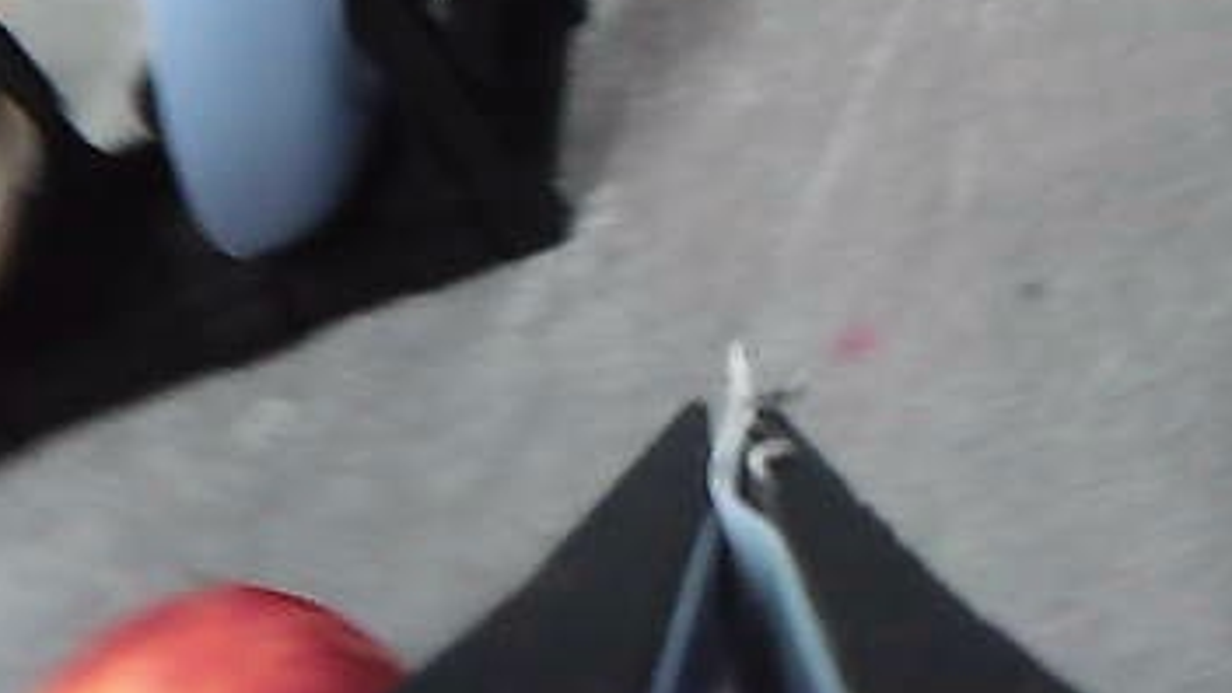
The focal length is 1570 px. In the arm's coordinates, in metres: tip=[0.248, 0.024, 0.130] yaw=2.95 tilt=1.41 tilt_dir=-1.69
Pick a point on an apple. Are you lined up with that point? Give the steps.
Apple: pixel (236, 659)
Going straight down, the gripper lands: below the picture
Offset right in the picture ≈ -0.106 m
Offset up in the picture ≈ 0.059 m
Picture right, in the arm's axes = (cos(yaw), sin(yaw)) = (cos(2.95), sin(2.95)) = (-0.982, 0.190)
Picture up, in the arm's axes = (-sin(yaw), cos(yaw)) = (-0.190, -0.982)
Move = offset right * picture right + offset up * picture up = -0.106 * (-0.982, 0.190) + 0.059 * (-0.190, -0.982) = (0.093, -0.078) m
New position = tip + move = (0.248, 0.024) + (0.093, -0.078) = (0.341, -0.054) m
Length of the move = sqrt(0.093^2 + (-0.078)^2) = 0.121 m
Lined up (within 0.02 m)? 0.121 >= 0.02, so no
